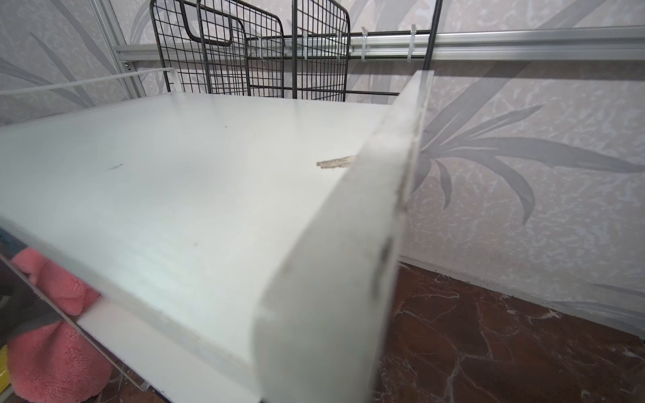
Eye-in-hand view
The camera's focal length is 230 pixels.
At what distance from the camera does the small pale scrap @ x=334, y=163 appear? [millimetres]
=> 92
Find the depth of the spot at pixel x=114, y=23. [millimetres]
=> 571
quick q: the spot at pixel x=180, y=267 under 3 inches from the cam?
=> Yes.
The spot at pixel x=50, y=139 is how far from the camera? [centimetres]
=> 13.8
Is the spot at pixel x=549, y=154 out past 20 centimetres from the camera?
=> Yes.
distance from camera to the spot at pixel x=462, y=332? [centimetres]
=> 38.4
